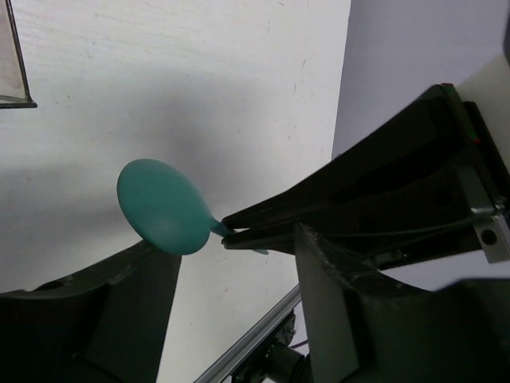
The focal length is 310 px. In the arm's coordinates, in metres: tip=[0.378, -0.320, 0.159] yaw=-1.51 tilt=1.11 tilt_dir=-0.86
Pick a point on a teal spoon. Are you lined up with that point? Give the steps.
Teal spoon: at (163, 207)
Spot straight below the gripper: (76, 185)
Offset right in the image: about -0.040 m (as if seen from straight overhead; perspective puts the point's pixel right of the landing spot)
Offset up in the image: about 0.023 m (as if seen from straight overhead; perspective puts the point's pixel below the landing spot)
Image right, in the arm's axes = (cos(yaw), sin(yaw)) = (cos(-1.51), sin(-1.51)) = (0.061, -0.998)
Image up, in the arm's axes = (-sin(yaw), cos(yaw)) = (0.998, 0.061)
Move = offset right * image right + offset up * image up = -0.040 * (0.061, -0.998) + 0.023 * (0.998, 0.061) = (0.021, 0.041) m
New position = tip + move = (0.378, -0.320) + (0.021, 0.041) = (0.399, -0.279) m
Length of the move = sqrt(0.021^2 + 0.041^2) = 0.046 m
Lined up (within 0.02 m)? 0.046 >= 0.02, so no
